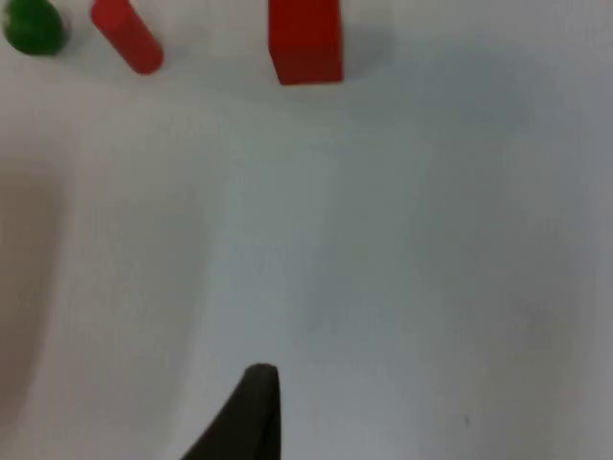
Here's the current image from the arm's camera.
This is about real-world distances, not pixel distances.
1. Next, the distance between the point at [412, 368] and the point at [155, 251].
19.5 centimeters
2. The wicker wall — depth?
Not found
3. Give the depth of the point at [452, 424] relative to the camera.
36.5 centimeters
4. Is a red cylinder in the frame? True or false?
True
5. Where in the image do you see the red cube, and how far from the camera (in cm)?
[306, 40], 38.6 centimeters
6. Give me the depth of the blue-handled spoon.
No blue-handled spoon in view
